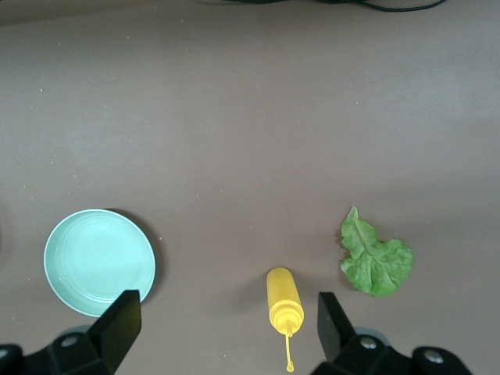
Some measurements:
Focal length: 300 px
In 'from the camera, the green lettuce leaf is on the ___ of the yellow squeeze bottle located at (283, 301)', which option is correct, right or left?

right

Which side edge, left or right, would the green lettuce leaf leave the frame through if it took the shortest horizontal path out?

right

